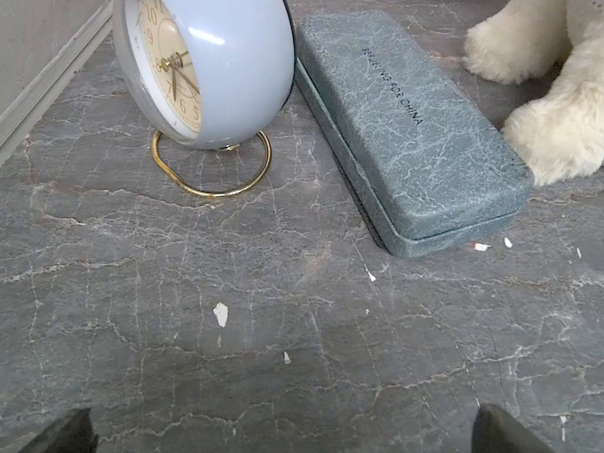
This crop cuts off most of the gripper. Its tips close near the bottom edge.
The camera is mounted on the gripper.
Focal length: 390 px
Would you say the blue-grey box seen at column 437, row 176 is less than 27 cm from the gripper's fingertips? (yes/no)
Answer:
Yes
